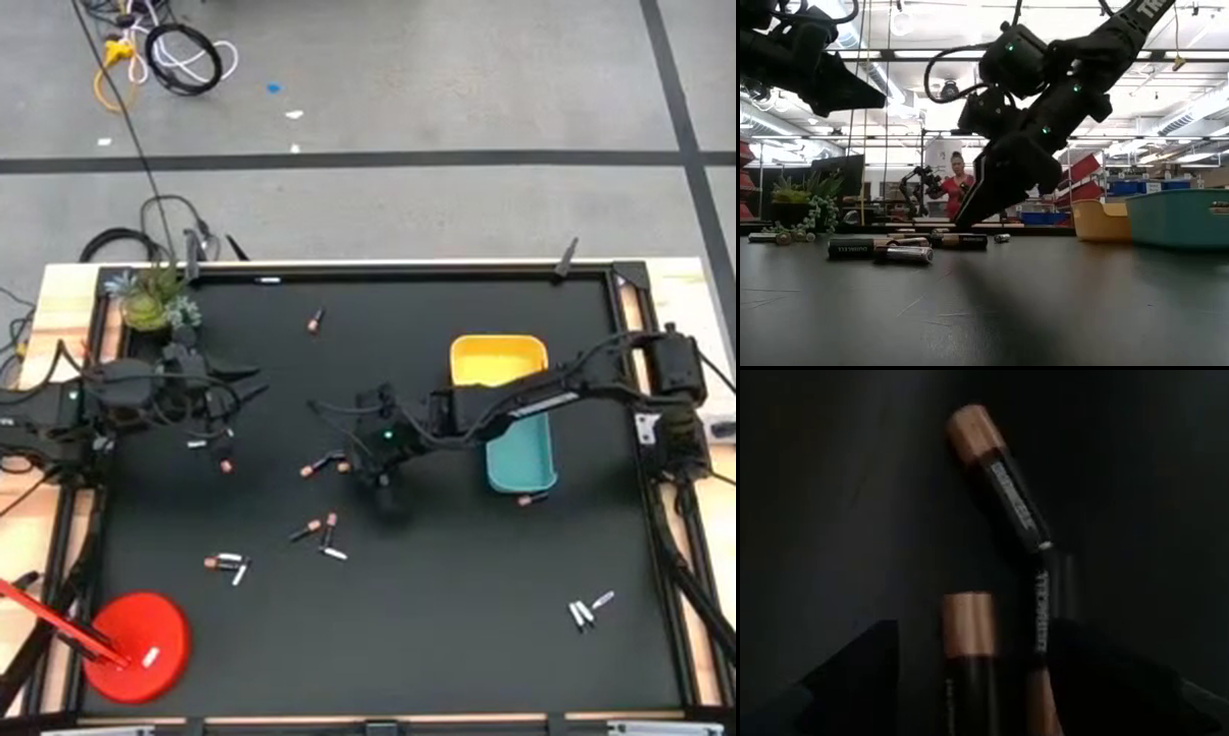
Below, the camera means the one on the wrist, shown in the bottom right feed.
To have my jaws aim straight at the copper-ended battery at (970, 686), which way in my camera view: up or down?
down
